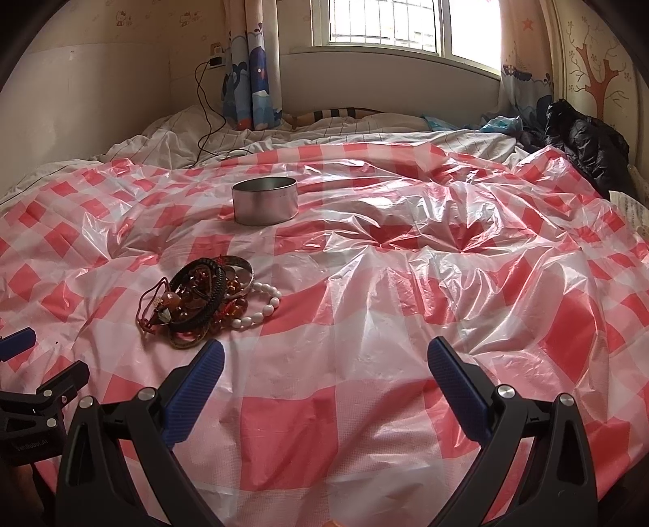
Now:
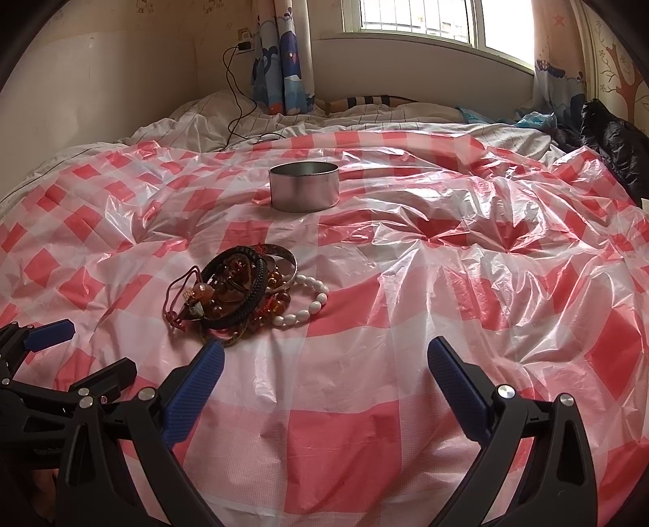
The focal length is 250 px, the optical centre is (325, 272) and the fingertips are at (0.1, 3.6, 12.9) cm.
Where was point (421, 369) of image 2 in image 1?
[357, 358]
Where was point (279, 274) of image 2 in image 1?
[238, 282]
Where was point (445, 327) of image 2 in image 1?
[385, 322]
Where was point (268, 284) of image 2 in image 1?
[227, 291]
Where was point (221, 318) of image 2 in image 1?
[185, 322]
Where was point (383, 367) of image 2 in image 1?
[325, 358]
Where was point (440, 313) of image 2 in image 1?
[380, 310]
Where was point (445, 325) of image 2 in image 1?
[385, 320]
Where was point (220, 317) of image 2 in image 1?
[185, 321]
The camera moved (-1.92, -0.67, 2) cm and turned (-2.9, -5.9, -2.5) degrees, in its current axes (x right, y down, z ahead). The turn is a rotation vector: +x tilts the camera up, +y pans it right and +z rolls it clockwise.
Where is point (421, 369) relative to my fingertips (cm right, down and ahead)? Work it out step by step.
Same point in image 1: (357, 358)
Lens distortion: too large to triangulate
Estimated depth ≈ 11.9 cm
Right of the camera ≈ 5.1 cm
Down from the camera ≈ 5.1 cm
Offset = (right, down, depth) − fingertips = (5.1, 5.1, 11.9) − (0.1, 3.6, 12.9) = (5.0, 1.5, -1.0) cm
Between the fingers? maybe
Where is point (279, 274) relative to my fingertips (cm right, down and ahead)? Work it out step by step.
Same point in image 1: (238, 282)
Lens distortion: too large to triangulate
Estimated depth ≈ 20.7 cm
Right of the camera = (x − centre x) × depth / focal length = (279 − 325) × 20.7 / 250 = -3.8 cm
Down from the camera = (y − centre y) × depth / focal length = (274 − 272) × 20.7 / 250 = 0.2 cm
Offset = (right, down, depth) − fingertips = (-3.8, 0.2, 20.7) − (0.1, 3.6, 12.9) = (-3.9, -3.4, 7.8) cm
Between the fingers? no
